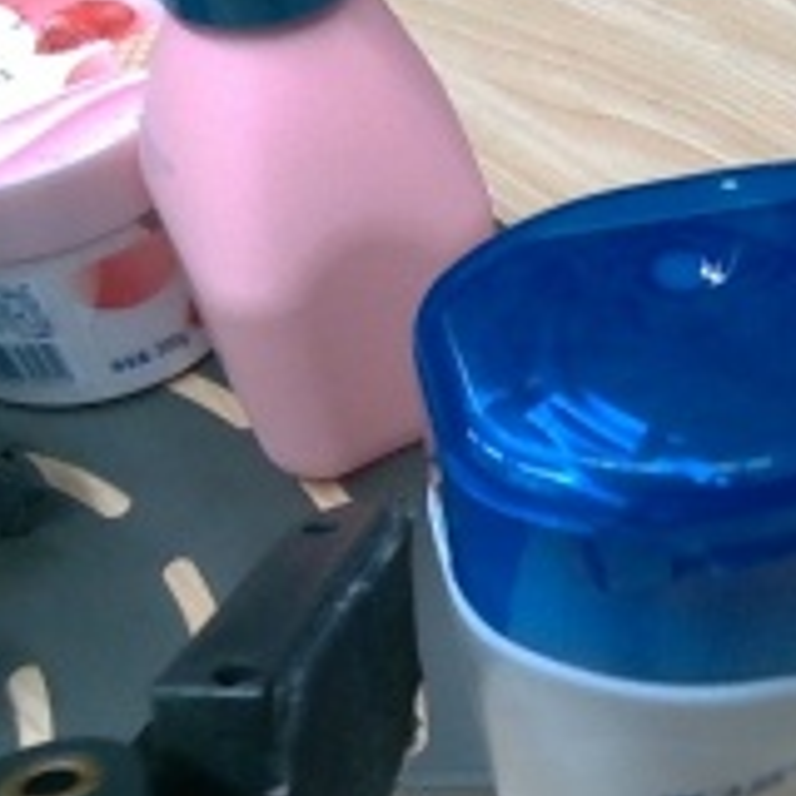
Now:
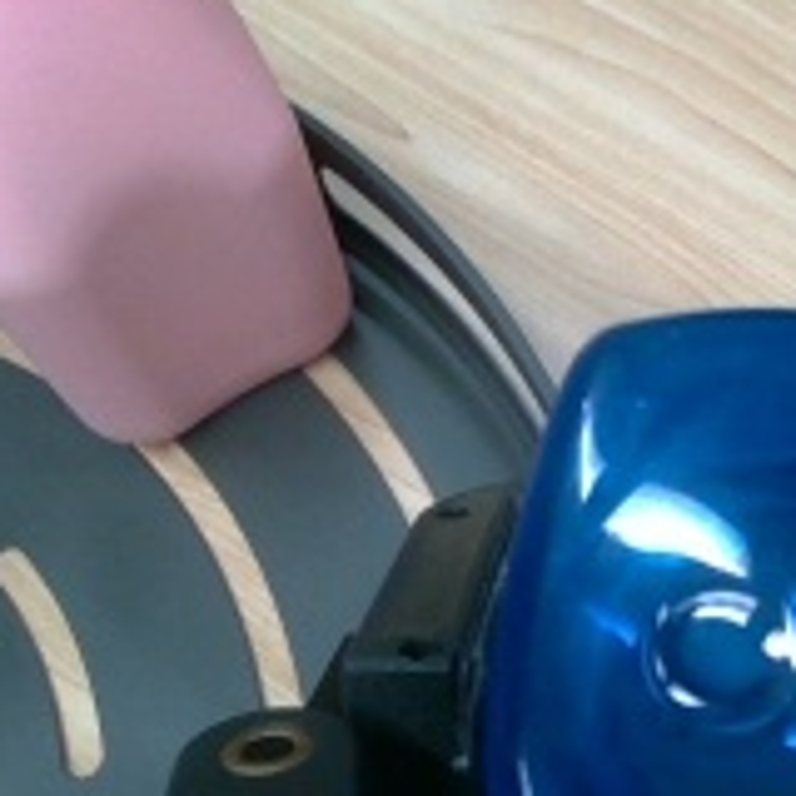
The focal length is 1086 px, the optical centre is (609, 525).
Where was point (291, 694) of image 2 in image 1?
hidden
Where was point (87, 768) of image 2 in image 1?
hidden
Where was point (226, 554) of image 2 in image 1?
hidden
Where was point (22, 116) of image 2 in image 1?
[284, 166]
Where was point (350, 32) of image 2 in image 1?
[523, 173]
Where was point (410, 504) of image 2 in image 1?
hidden
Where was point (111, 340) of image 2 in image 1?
[310, 370]
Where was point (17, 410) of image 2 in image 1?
[203, 445]
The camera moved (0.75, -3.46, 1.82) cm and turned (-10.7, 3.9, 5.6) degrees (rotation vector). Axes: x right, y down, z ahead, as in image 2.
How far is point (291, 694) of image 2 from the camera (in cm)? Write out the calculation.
Same point in image 1: hidden, so can't triangulate
Depth ≈ 22.0 cm
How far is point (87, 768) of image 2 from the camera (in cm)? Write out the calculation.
Same point in image 1: hidden, so can't triangulate
Depth ≈ 21.3 cm
